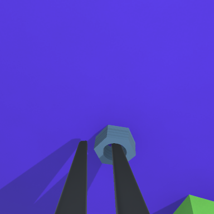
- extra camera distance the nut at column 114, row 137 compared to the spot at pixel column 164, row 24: 0.02 meters
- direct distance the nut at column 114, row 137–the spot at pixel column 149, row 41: 0.05 meters
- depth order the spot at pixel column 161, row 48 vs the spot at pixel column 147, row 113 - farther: The spot at pixel column 147, row 113
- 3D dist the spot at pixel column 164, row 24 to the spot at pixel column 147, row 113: 0.05 meters
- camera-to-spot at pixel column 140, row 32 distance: 0.11 meters
